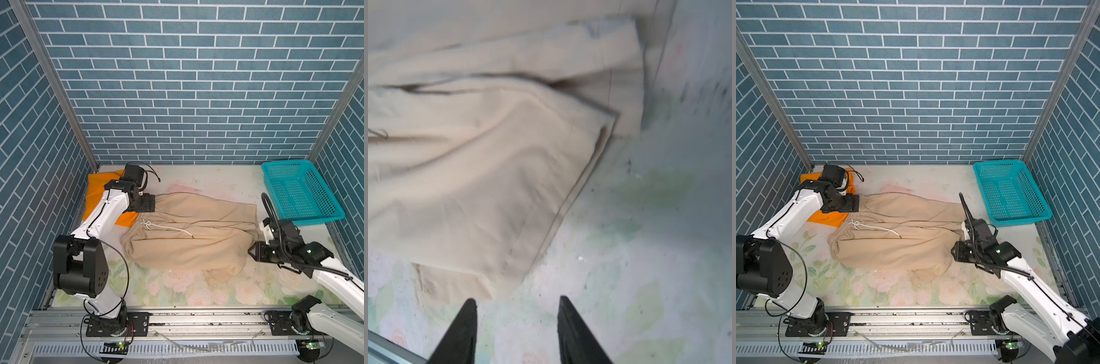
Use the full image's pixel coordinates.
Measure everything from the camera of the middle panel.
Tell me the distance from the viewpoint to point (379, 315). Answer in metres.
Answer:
Roughly 0.240 m from the viewpoint.
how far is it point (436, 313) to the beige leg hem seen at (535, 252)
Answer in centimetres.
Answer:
Approximately 14.6 cm.
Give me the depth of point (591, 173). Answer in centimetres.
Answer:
Estimated at 17.9 cm.
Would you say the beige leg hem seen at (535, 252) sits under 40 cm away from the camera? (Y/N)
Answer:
Y.
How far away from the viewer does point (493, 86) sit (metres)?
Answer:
0.183 m from the camera.
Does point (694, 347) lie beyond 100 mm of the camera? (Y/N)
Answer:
Y.
